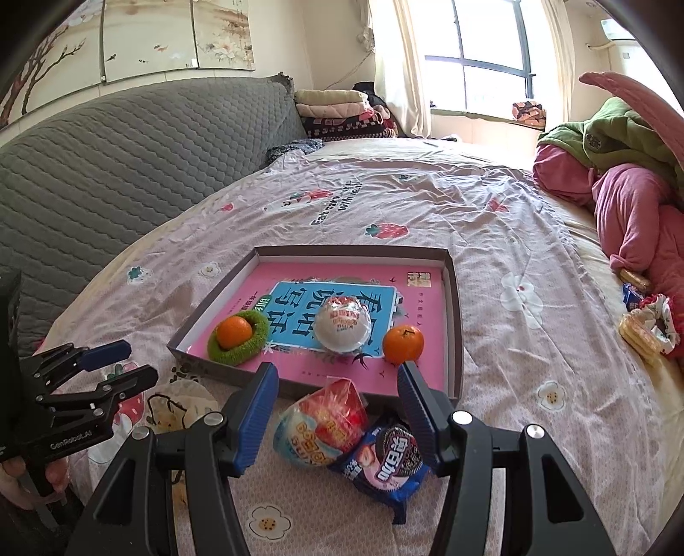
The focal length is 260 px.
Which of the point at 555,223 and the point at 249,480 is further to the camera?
the point at 555,223

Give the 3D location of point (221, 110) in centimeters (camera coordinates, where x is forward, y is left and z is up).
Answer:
(89.8, 55.1, 88.2)

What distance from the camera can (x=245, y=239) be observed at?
490mm

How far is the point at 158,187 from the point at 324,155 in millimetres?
773

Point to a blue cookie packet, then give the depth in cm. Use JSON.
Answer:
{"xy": [385, 466], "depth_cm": 14.8}

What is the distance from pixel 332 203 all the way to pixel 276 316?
35.6cm

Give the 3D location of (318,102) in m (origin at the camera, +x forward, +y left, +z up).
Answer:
(1.493, 0.148, 1.409)

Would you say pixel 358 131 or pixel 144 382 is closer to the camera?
pixel 144 382

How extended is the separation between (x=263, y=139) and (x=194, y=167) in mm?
541

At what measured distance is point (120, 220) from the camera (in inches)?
22.45

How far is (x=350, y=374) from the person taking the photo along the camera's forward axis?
237 millimetres

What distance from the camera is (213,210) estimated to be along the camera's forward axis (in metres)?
0.663

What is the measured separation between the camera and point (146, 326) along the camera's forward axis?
337 millimetres

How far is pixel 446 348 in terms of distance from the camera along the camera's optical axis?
9.42 inches

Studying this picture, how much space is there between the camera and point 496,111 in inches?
72.72

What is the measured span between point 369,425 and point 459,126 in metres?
2.907

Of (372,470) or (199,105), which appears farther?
(199,105)

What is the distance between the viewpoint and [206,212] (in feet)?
2.186
